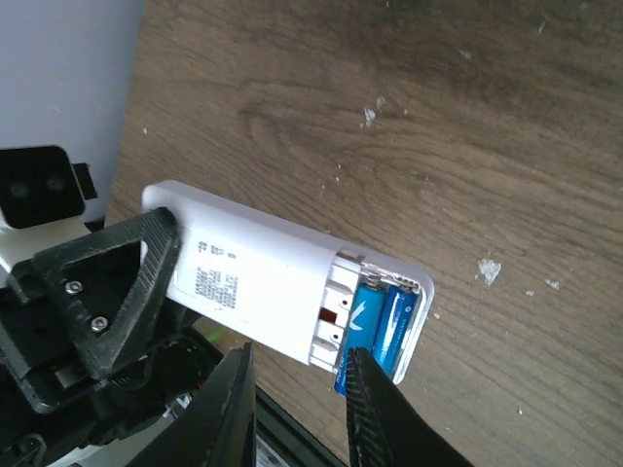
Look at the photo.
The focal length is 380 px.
Is advancing the gripper 30 mm enough to take its fingertips past the blue battery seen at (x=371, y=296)? Write 1 for yes and 0 for no. 0
Is the white rectangular plastic handset positioned right of where the gripper is? Write 1 for yes and 0 for no. 0
Is the perpendicular distance from the blue battery to the gripper's pointing axis at most 9.8 mm? Write 1 for yes and 0 for no. 0
